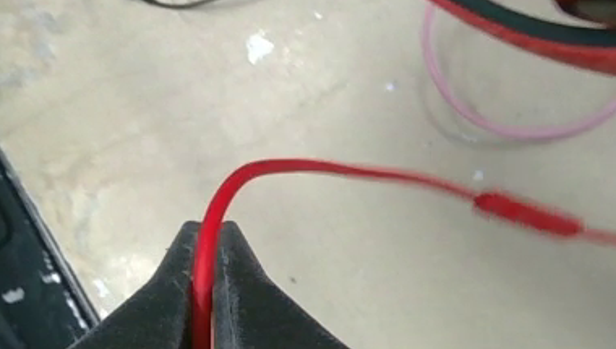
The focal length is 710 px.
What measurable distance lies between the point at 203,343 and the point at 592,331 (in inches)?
13.47

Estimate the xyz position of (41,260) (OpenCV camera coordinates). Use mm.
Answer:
(-173, 56, 438)

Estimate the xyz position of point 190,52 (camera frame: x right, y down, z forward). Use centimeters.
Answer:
(-7.7, -7.9, 44.9)

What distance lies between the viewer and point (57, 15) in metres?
0.471

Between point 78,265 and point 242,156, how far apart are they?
0.126m

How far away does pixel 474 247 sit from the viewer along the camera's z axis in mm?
400

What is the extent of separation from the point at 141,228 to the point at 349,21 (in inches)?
7.10

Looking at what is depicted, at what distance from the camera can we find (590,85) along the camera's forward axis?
0.405 meters

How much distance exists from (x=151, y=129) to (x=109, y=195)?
0.051 meters

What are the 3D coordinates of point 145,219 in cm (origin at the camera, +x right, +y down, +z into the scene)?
(-10.3, 2.9, 43.5)

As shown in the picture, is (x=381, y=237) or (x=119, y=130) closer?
(x=381, y=237)

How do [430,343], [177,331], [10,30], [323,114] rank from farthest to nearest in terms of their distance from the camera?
[10,30]
[323,114]
[430,343]
[177,331]

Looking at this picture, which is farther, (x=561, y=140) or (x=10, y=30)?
(x=10, y=30)

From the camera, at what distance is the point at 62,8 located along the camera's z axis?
47.1 cm

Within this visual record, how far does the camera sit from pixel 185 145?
0.438 metres

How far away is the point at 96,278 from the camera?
43.3cm

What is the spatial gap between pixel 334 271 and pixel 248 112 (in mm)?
110

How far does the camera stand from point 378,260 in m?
0.407

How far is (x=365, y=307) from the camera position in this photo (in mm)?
404

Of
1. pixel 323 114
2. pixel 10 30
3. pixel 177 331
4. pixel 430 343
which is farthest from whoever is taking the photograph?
pixel 10 30

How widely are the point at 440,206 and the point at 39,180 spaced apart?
25.6cm

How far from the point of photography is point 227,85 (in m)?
0.440

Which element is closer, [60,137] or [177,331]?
[177,331]
